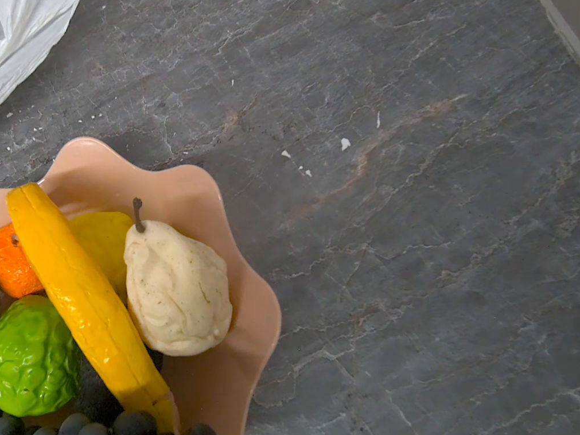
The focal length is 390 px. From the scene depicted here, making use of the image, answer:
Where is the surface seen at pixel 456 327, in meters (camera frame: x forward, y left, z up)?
(0.307, -0.106, -0.072)

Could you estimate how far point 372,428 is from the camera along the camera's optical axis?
0.907 feet

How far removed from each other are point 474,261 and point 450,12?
0.214 meters

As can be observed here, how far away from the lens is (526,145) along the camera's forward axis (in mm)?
364

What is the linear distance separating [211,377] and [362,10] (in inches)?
13.32

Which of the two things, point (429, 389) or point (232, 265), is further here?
point (429, 389)

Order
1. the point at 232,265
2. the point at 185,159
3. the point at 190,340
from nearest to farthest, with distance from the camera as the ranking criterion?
the point at 190,340, the point at 232,265, the point at 185,159

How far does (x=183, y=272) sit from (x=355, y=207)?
0.172m

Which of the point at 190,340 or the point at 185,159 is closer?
the point at 190,340

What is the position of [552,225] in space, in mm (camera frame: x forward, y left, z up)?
(342, -173, -7)

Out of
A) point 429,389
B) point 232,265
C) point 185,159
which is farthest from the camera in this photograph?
point 185,159

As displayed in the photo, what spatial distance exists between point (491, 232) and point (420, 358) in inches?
4.03

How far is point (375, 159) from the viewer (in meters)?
0.349

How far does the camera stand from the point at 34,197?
0.194 m

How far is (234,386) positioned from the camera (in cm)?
23.1

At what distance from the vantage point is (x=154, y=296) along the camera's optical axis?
19.4cm

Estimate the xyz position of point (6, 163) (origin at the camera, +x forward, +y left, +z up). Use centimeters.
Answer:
(31.7, 27.2, 5.2)

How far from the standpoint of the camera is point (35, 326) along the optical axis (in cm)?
20.1

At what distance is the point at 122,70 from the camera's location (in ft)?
1.193

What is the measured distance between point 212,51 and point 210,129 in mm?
84

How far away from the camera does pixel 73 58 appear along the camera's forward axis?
365mm

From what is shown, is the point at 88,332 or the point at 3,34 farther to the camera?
the point at 3,34

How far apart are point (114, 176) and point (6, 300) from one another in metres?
0.115
